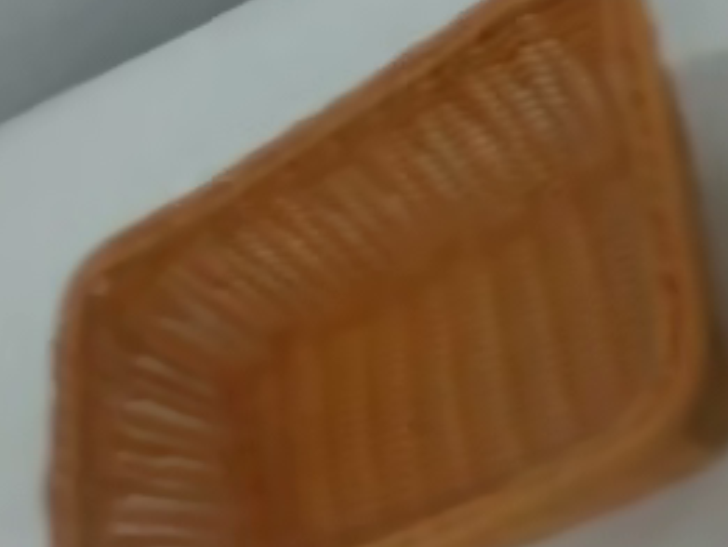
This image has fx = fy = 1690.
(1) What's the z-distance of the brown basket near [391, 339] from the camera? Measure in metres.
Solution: Approx. 0.711m
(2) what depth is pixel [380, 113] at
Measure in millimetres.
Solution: Approx. 650mm
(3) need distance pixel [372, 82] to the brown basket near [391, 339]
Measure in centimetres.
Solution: Approx. 11.8cm
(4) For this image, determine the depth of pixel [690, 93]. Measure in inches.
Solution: Approx. 26.5in
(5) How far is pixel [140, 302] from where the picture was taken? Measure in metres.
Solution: Approx. 0.730m
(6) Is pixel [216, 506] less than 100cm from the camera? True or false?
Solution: True
